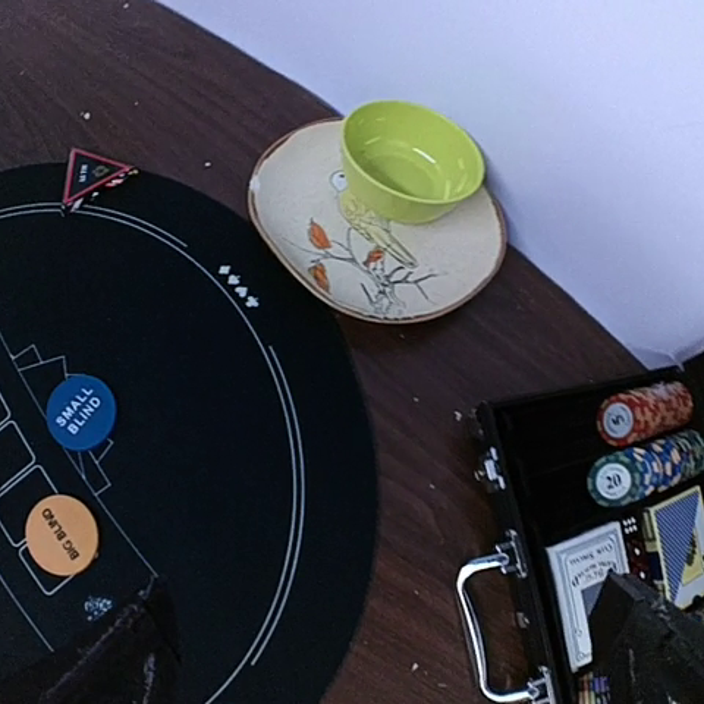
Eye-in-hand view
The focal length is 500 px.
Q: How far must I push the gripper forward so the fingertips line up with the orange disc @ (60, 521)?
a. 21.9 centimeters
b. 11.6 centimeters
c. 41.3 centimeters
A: b. 11.6 centimeters
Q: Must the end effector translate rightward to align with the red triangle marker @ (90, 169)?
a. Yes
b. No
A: b. No
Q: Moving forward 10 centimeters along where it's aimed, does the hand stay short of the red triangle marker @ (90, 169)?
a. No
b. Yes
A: b. Yes
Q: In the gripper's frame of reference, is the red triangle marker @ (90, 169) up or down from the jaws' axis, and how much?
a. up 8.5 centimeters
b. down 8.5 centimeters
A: a. up 8.5 centimeters
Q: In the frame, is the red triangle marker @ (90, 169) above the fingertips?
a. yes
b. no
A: a. yes
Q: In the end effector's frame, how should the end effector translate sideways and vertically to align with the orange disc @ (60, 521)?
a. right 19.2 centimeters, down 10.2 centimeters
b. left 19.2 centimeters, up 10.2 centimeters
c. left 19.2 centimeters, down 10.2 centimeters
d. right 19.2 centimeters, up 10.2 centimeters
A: c. left 19.2 centimeters, down 10.2 centimeters
